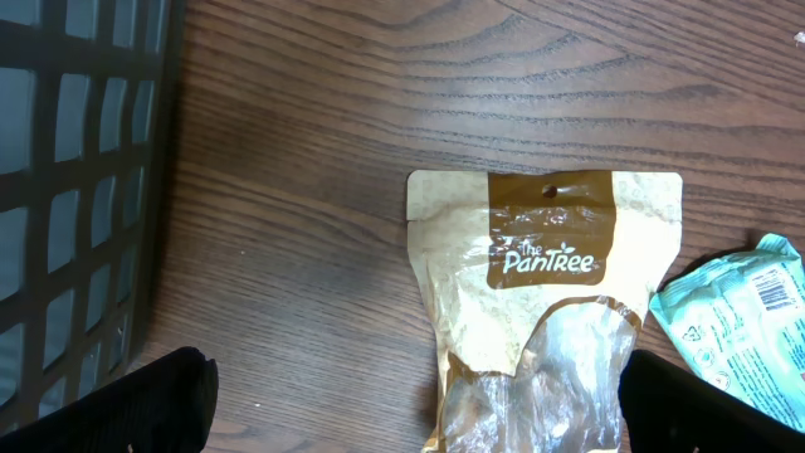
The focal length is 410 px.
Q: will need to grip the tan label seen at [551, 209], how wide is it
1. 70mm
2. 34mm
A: 1.
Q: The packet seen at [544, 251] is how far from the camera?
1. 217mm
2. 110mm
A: 1.
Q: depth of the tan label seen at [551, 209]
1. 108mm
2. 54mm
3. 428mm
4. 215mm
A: 4.
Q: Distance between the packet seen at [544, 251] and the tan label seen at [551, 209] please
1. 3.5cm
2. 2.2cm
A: 2.
